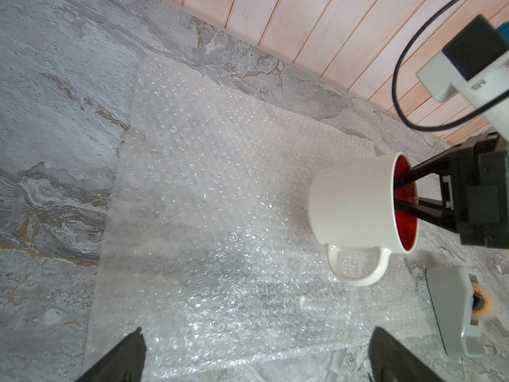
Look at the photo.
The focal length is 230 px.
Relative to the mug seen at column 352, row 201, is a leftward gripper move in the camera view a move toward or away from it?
Away from.
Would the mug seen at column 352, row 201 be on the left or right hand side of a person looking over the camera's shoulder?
Right.
